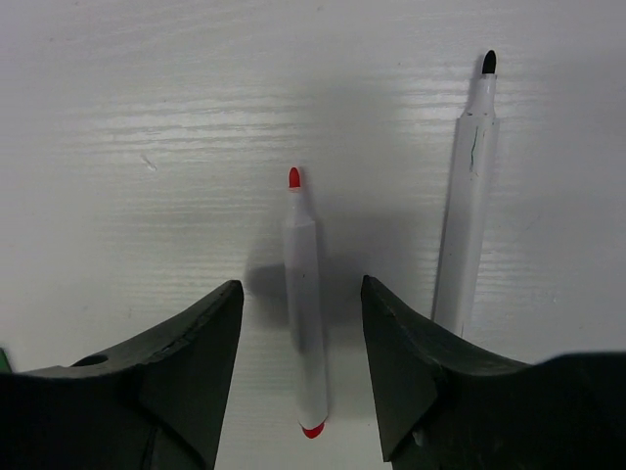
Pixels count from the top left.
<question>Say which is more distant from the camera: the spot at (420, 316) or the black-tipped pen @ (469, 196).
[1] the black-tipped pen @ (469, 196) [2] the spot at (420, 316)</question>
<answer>[1] the black-tipped pen @ (469, 196)</answer>
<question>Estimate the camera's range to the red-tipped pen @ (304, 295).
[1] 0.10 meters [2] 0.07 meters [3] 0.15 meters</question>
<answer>[3] 0.15 meters</answer>
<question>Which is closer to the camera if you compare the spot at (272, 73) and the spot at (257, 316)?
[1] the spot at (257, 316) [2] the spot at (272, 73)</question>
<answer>[2] the spot at (272, 73)</answer>
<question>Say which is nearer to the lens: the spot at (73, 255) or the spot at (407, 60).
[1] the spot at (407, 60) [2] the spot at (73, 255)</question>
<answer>[1] the spot at (407, 60)</answer>
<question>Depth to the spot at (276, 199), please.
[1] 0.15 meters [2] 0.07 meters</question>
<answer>[1] 0.15 meters</answer>
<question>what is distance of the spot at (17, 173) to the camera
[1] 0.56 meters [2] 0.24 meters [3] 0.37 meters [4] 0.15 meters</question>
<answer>[4] 0.15 meters</answer>
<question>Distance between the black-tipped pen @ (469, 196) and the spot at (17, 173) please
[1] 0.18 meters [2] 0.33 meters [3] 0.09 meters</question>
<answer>[1] 0.18 meters</answer>
